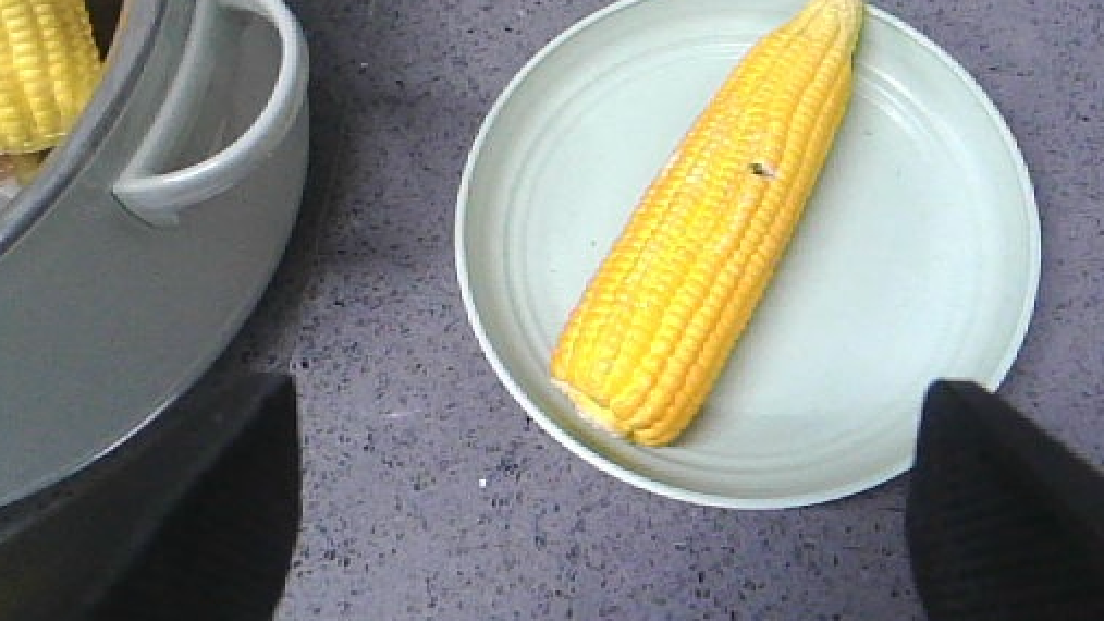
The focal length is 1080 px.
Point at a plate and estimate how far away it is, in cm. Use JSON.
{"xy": [904, 286], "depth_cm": 37.0}
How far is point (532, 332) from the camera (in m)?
0.366
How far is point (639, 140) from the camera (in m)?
0.402
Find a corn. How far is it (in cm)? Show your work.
Pixel: (652, 330)
Endpoints: (663, 170), (788, 241)
Size in pixels = √((788 - 663)² + (241 - 170)²) = 144 px
Real size ≈ 4.6 cm
Depth = focal length × real size / size in pixels = 1080 × 4.6 / 144 = 34.5 cm
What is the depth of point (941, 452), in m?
0.112
